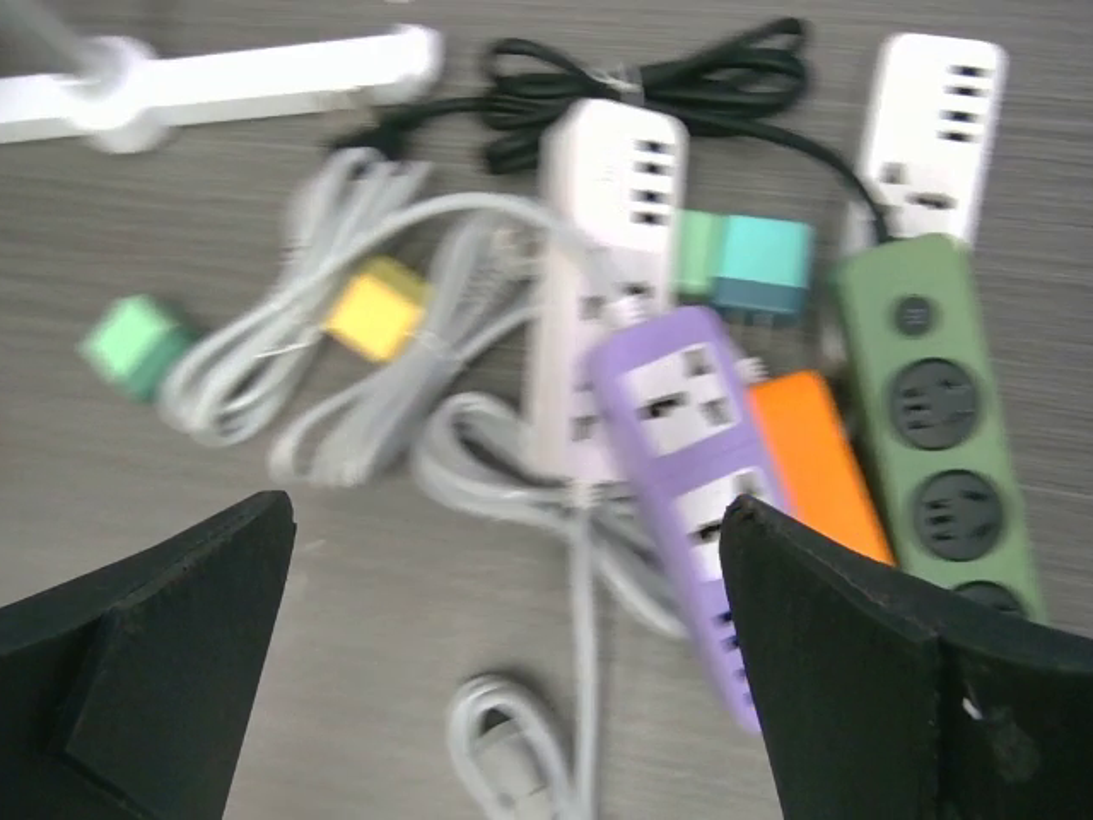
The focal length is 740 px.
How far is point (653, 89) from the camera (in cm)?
34.7
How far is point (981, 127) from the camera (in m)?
0.33
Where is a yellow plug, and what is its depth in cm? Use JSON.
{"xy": [376, 315], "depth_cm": 36.1}
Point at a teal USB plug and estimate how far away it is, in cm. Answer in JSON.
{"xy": [762, 272], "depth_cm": 33.7}
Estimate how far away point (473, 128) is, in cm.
39.0
